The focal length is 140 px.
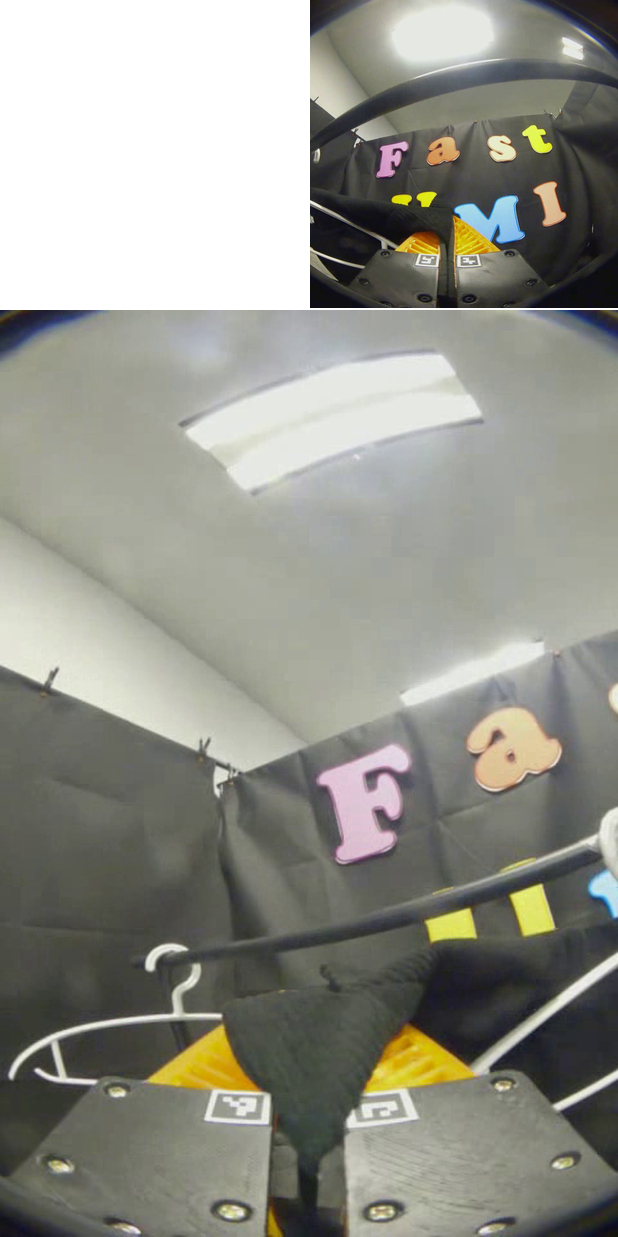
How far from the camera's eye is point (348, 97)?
4.302 feet

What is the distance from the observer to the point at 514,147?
2.784ft

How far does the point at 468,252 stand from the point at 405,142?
1046mm

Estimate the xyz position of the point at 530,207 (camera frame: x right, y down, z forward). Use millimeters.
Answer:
(344, 305, 592)

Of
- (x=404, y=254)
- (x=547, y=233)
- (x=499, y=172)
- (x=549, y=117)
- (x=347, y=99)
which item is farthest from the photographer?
(x=347, y=99)

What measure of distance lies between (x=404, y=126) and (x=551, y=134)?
2365 mm

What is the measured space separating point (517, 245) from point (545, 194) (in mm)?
330

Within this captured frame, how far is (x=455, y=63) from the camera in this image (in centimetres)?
139.1

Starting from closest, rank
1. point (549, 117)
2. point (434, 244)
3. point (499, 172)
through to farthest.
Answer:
point (434, 244)
point (499, 172)
point (549, 117)

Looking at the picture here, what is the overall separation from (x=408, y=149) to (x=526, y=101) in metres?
2.080

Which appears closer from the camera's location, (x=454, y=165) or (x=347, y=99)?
(x=454, y=165)

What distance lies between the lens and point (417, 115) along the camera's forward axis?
220.2cm

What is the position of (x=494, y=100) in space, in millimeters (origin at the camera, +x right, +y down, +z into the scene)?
(519, -971, 2037)

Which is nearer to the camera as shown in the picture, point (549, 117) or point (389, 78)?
point (549, 117)

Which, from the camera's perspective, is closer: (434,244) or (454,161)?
(434,244)

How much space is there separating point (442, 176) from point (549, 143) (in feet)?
2.492

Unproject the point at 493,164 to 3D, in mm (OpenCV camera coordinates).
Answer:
(174, 71, 786)

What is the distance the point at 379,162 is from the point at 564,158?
1.296m

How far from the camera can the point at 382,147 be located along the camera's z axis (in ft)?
3.212

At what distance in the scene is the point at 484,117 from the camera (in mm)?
2340

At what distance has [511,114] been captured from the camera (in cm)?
227.7

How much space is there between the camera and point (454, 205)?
659 mm

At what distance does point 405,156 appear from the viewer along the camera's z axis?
35.64 inches
